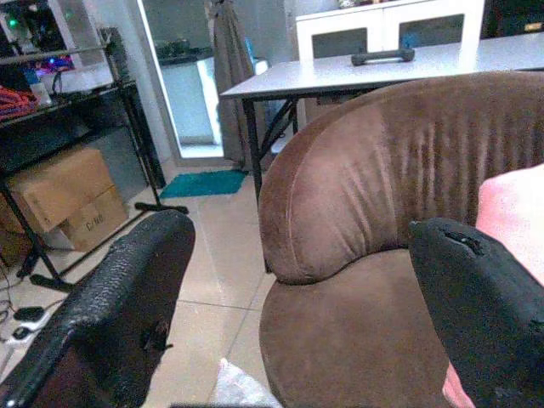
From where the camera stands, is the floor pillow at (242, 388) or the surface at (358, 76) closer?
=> the floor pillow at (242, 388)
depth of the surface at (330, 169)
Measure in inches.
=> 28.5 in
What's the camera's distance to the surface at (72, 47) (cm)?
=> 155.0 cm
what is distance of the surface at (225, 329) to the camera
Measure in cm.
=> 114.5 cm
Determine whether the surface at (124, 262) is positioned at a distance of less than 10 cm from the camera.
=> yep
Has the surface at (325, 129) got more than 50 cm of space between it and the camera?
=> yep
